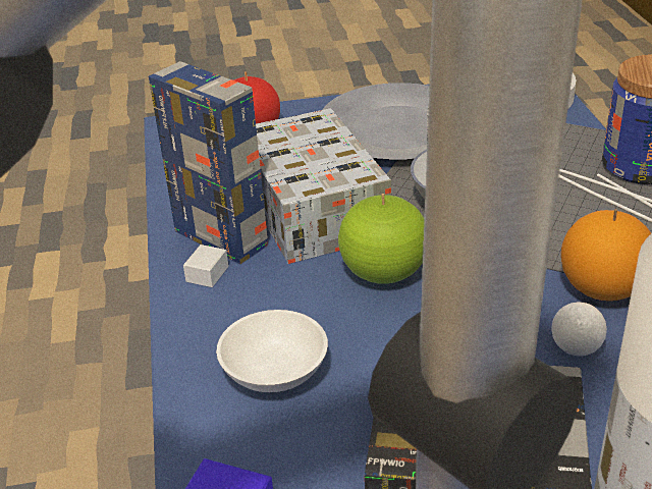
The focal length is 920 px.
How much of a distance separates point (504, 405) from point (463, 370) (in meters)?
0.024

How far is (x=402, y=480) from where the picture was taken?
601 mm

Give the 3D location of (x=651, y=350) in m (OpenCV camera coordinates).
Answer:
(0.162, 0.053, 0.454)

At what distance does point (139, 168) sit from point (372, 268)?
1499 millimetres

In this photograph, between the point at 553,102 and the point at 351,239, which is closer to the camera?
the point at 553,102

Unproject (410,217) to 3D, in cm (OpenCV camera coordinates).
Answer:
(7.2, -2.3, 79.0)

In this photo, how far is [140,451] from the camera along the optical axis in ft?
4.836

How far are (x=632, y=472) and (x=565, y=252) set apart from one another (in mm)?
301

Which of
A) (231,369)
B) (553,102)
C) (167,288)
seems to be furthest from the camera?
(167,288)

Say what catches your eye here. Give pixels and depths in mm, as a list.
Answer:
- ball [579, 329]: 712 mm
- block [206, 266]: 825 mm
- box [211, 159]: 808 mm

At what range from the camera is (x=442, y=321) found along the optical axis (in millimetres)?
388

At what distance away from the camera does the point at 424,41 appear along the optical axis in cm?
272.2

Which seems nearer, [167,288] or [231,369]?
[231,369]

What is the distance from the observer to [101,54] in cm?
274.2

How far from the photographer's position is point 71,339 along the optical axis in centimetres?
170.3

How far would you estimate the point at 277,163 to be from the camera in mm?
877

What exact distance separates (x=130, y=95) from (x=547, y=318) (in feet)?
6.350

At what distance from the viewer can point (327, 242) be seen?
0.859m
